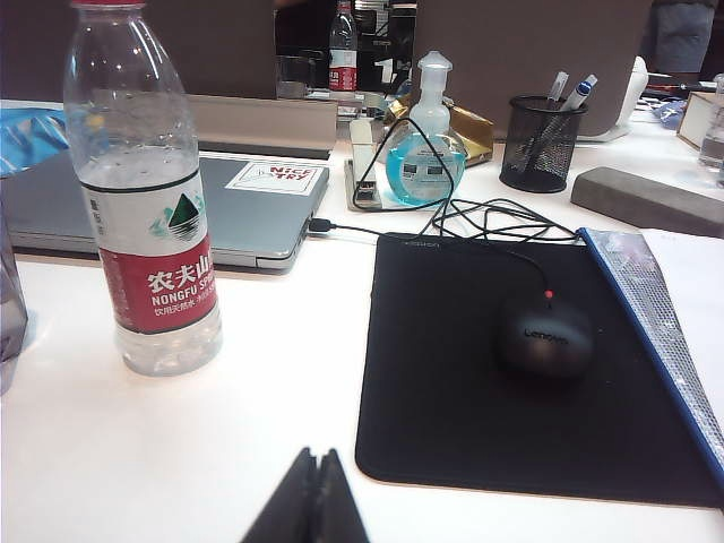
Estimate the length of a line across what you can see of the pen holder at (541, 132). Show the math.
Real size ≈ 9.8 cm
Edges: (532, 191), (548, 109)
Size in pixels = √((548 - 532)² + (191 - 109)²) = 84 px
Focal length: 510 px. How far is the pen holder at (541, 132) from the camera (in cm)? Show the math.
Depth = focal length · real size / size in pixels = 510 · 9.8 / 84 = 59.5 cm
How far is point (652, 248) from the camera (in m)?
0.468
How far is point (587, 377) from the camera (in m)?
0.344
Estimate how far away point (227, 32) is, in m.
0.758
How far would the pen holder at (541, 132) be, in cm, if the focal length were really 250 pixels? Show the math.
Depth = focal length · real size / size in pixels = 250 · 9.8 / 84 = 29.2 cm
